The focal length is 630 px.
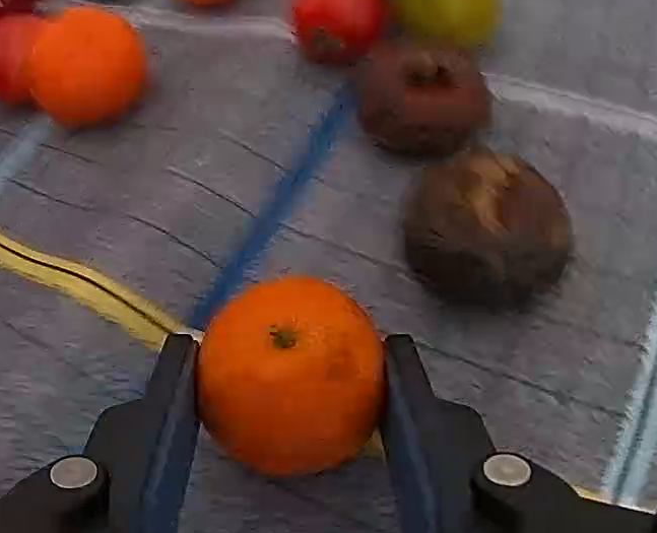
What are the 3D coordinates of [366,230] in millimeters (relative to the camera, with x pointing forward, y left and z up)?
(156, -9, 9)

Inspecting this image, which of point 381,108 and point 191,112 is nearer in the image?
point 381,108

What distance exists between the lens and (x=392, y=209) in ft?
0.518

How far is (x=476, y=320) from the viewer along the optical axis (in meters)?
0.139

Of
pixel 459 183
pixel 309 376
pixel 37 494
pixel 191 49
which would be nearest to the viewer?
pixel 37 494

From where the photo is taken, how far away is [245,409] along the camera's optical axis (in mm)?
102

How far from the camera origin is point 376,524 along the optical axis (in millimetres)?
118

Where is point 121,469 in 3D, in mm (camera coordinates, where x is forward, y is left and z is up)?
(79, 28, -28)

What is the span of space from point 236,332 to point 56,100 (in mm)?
112

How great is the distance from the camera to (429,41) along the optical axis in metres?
0.162

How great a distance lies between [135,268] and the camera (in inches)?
6.22

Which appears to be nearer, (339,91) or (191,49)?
(339,91)

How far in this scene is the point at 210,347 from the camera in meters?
0.108

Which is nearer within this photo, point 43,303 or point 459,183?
point 459,183

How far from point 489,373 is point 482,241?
0.098 feet

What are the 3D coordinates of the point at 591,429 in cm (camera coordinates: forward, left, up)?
(12.1, -5.6, -3.6)

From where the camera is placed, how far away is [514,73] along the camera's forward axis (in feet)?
0.584

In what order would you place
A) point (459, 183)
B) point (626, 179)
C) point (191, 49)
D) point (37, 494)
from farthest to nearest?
point (191, 49), point (626, 179), point (459, 183), point (37, 494)

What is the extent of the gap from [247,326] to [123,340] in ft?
0.180

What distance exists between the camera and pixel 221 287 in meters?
0.152

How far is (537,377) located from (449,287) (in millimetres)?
28

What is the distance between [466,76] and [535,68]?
0.126 feet

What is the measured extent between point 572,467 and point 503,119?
0.098 meters
